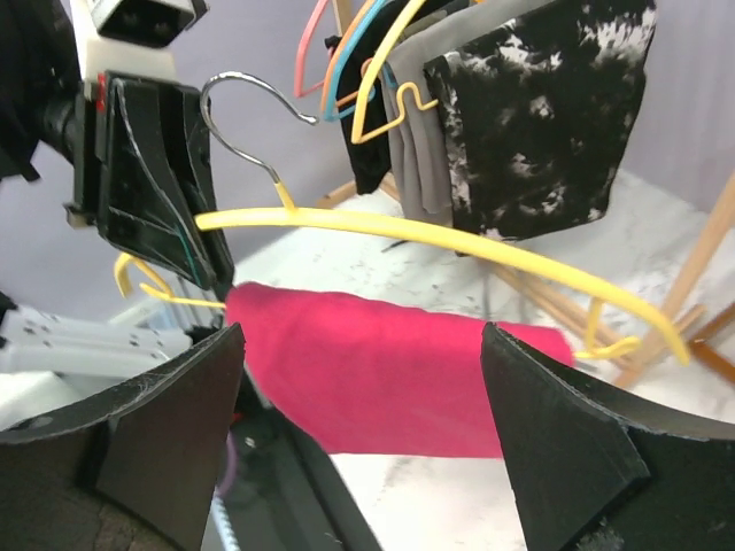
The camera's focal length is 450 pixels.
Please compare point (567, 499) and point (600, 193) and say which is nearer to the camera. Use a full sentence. Between point (567, 499) and point (600, 193), the one more in the foreground is point (567, 499).
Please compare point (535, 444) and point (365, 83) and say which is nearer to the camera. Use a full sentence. Between point (535, 444) and point (365, 83), the one more in the foreground is point (535, 444).
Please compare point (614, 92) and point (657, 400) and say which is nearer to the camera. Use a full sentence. Between point (614, 92) and point (657, 400), the one more in the foreground is point (614, 92).
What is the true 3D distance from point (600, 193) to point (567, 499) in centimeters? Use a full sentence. A straight line from point (600, 193) to point (567, 499) would be 55.4 centimeters long.
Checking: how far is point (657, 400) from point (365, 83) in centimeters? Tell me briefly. The estimated distance from point (365, 83) to point (657, 400) is 52.6 centimeters.
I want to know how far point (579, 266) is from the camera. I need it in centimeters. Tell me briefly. The camera depth at point (579, 266) is 71.4 centimeters.
